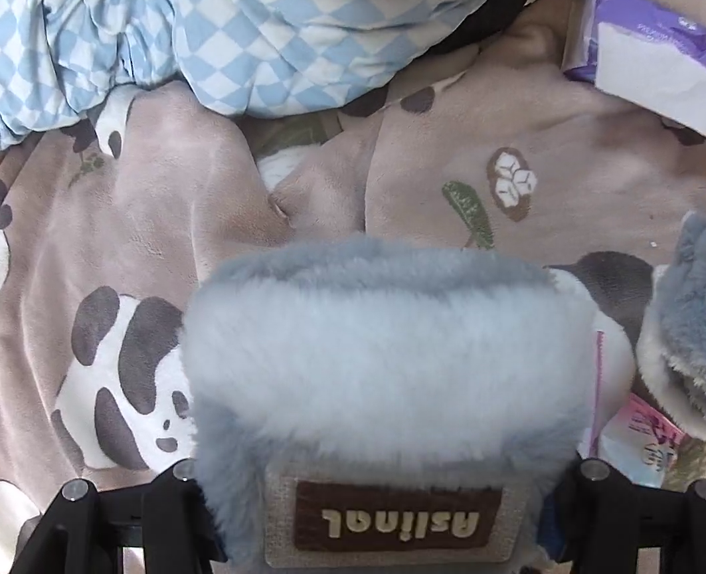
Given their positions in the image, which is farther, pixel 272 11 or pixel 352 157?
pixel 352 157

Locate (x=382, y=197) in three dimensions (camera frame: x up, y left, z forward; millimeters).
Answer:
(71, -22, 318)

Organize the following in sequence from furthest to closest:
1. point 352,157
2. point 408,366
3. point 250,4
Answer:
point 352,157 > point 250,4 > point 408,366

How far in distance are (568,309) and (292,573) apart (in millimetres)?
81

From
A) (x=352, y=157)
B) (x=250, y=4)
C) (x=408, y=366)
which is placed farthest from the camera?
(x=352, y=157)

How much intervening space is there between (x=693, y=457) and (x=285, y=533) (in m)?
0.375

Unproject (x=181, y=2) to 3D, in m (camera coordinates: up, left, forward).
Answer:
(0.170, 0.109, 0.187)

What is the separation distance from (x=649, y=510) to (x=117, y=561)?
12.1cm

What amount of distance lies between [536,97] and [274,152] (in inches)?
9.06

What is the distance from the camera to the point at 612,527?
0.181 feet

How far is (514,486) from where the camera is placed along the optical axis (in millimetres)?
72

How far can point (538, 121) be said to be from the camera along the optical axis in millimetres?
312

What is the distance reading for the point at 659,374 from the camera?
0.150 metres

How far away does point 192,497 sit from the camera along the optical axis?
7.9 cm

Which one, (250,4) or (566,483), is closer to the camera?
(566,483)

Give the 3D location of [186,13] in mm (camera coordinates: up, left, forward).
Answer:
(162, 105, 190)

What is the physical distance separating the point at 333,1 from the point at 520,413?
0.228m

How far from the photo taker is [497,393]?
0.071 meters

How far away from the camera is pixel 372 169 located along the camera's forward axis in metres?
0.319

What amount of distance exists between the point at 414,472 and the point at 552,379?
3.3 centimetres

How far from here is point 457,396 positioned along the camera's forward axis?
0.231 ft

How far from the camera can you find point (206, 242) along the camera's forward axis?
334mm

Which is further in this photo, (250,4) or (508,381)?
(250,4)
